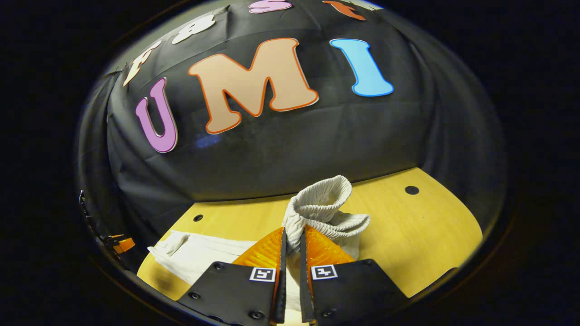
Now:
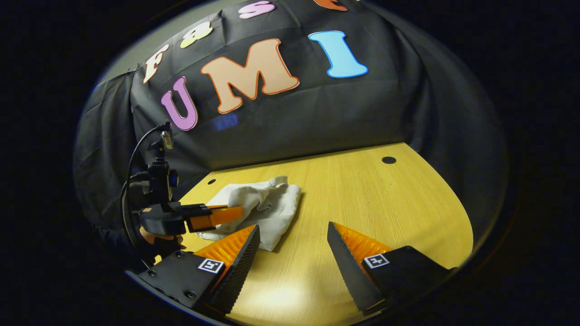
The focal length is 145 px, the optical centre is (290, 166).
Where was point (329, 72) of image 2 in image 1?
[354, 88]
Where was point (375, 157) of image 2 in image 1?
[397, 187]
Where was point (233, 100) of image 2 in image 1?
[228, 116]
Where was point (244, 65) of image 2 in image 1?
[248, 67]
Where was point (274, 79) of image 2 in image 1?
[287, 90]
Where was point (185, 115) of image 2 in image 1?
[161, 132]
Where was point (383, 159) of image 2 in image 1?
[406, 189]
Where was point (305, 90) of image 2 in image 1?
[325, 109]
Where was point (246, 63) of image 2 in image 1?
[251, 65]
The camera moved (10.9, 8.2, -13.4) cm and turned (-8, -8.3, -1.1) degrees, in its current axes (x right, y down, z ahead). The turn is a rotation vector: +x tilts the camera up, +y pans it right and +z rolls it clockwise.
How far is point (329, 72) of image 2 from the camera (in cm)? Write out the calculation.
In image 1: (354, 88)
Lens distortion: too large to triangulate
Depth by eye ≈ 42.9 cm
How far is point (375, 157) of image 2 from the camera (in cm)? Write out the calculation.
In image 1: (397, 187)
Lens distortion: too large to triangulate
Depth by eye ≈ 49.7 cm
